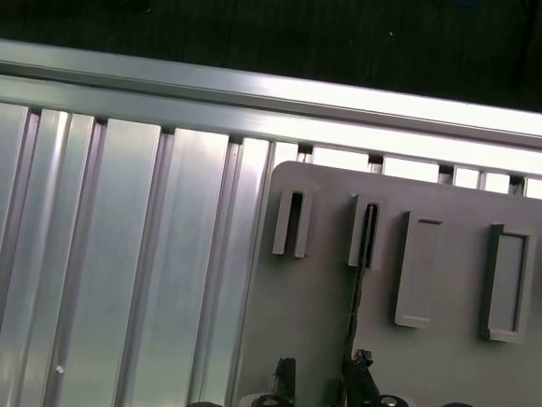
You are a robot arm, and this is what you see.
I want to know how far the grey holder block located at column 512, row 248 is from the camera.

7.3 in

